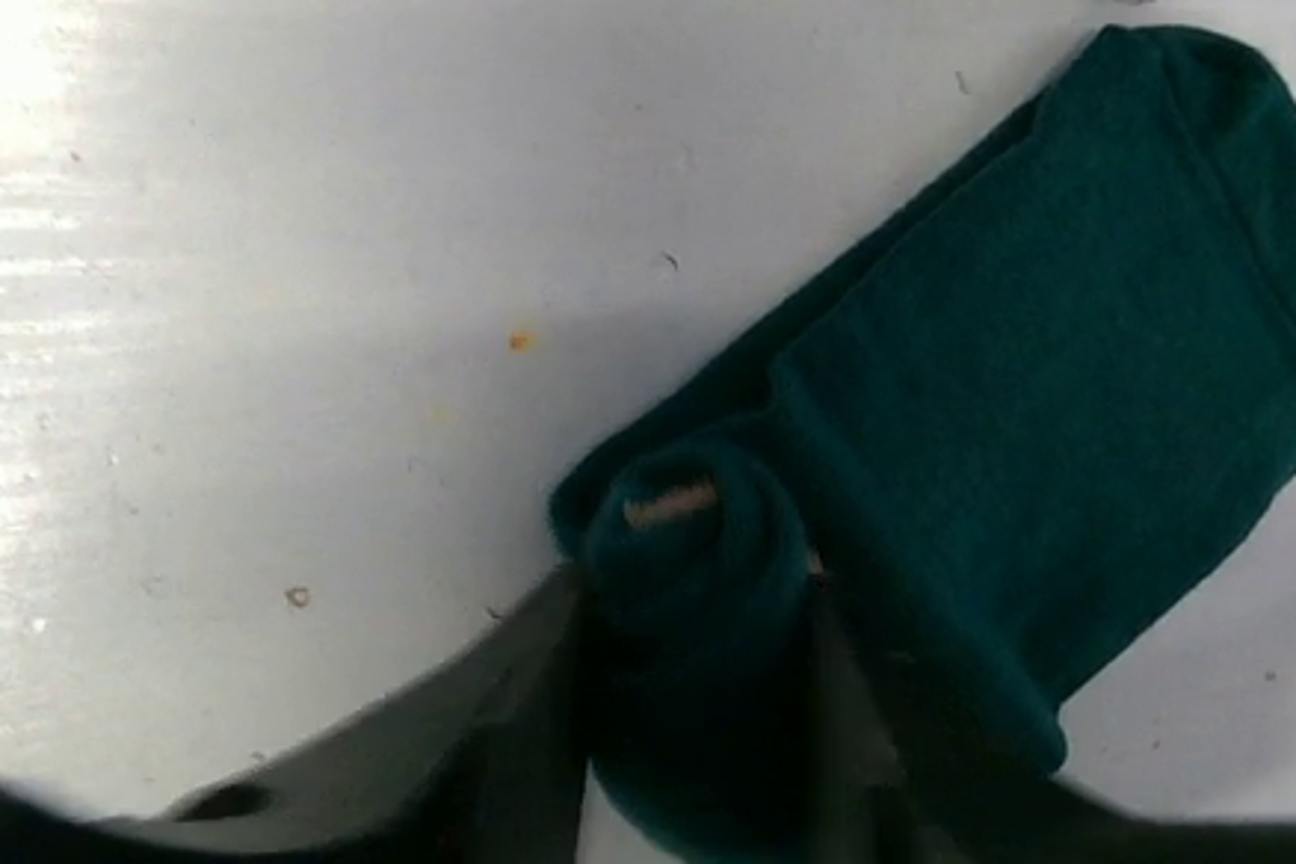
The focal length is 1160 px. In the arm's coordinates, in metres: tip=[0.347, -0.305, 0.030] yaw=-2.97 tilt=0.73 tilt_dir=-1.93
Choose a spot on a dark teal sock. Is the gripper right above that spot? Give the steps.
Dark teal sock: pixel (1043, 397)
Going straight down, the gripper lands at: (701, 594)
Error right in the image ≈ 0.058 m
Error up in the image ≈ 0.019 m
Image right, in the arm's axes = (cos(yaw), sin(yaw)) = (cos(-2.97), sin(-2.97)) = (-0.985, -0.171)
Image up, in the arm's axes = (-sin(yaw), cos(yaw)) = (0.171, -0.985)
Move = error right × image right + error up × image up = 0.058 × (-0.985, -0.171) + 0.019 × (0.171, -0.985) = (-0.054, -0.029) m
Goal = tip + move = (0.347, -0.305) + (-0.054, -0.029) = (0.293, -0.334) m
Length of the move = √((-0.054)² + (-0.029)²) = 0.061 m
Lined up (within 0.02 m)? 0.061 ≥ 0.02, so no
